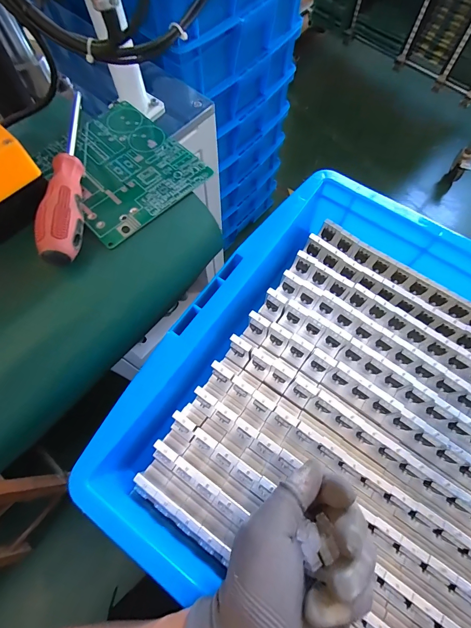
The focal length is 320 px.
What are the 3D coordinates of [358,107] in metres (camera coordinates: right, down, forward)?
(0.680, -1.141, 1.777)

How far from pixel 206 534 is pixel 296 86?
2.18 meters

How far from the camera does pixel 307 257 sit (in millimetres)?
386

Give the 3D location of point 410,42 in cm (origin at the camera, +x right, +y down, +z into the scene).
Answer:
(74.0, -115.0, 136.3)

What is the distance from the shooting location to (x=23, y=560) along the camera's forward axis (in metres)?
1.00

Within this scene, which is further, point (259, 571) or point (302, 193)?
point (302, 193)

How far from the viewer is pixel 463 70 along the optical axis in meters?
1.29

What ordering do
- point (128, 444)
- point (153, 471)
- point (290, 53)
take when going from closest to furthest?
point (128, 444) < point (153, 471) < point (290, 53)

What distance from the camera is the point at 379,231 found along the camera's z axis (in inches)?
15.50

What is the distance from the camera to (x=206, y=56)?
645mm

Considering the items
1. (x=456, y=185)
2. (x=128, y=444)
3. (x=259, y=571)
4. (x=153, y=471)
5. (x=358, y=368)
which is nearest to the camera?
(x=259, y=571)

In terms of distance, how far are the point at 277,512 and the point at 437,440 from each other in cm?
19.4

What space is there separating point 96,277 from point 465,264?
383 mm

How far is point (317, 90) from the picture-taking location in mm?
1820

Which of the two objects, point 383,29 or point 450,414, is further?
point 383,29

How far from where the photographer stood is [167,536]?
0.30 m

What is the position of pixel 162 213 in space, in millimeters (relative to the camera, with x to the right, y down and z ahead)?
(-65, -90, 288)

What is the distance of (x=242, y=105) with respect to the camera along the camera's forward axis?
2.680ft

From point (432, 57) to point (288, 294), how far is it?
1.62 metres

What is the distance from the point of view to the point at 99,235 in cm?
27.8

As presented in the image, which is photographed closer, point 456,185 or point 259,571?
point 259,571

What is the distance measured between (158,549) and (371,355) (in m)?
0.27

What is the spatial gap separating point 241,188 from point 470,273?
2.781 ft
